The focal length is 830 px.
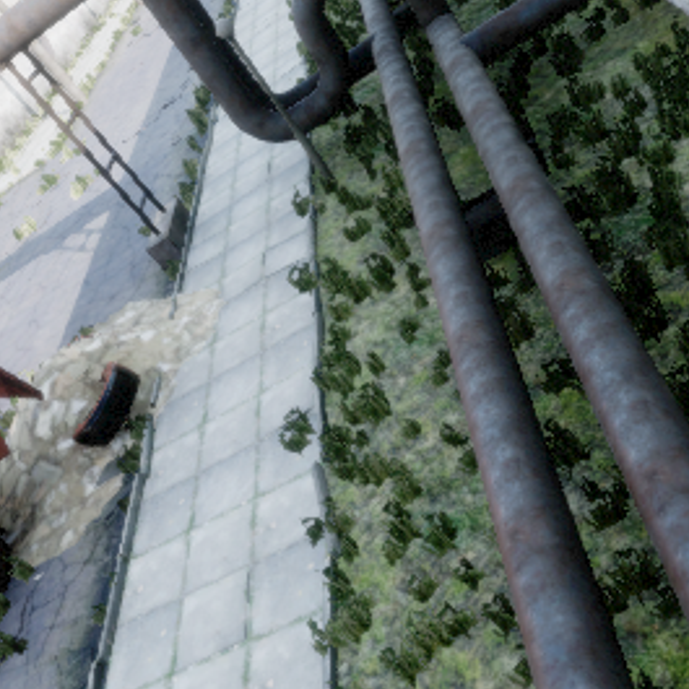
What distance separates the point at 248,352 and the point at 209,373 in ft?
2.48

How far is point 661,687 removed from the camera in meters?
5.48

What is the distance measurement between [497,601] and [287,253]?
27.5 feet

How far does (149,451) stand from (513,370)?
658cm

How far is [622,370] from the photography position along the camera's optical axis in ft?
21.2

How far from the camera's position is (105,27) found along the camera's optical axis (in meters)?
52.2

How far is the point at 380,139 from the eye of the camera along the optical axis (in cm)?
1540

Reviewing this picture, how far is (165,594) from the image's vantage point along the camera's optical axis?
9.79m

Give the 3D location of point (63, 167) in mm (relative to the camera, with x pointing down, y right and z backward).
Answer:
(-6354, -10114, -29724)

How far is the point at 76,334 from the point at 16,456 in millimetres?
4399

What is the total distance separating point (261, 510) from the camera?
9.87m

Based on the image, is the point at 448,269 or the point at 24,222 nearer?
the point at 448,269

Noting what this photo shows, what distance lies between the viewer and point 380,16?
16437 mm

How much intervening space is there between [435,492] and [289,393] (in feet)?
10.7

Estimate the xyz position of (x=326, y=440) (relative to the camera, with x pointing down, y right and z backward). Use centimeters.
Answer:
(112, -22, -968)

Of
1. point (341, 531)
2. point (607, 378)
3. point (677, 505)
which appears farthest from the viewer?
point (341, 531)

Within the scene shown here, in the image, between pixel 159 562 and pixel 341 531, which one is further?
pixel 159 562

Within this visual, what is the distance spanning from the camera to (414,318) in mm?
10568

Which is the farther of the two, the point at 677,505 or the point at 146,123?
the point at 146,123

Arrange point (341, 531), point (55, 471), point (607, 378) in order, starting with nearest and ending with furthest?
point (607, 378) → point (341, 531) → point (55, 471)

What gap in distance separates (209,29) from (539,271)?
9.97 metres

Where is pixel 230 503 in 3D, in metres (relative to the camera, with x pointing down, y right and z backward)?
(1.98, -1.44, -10.32)

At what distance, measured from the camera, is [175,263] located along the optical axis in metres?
16.4
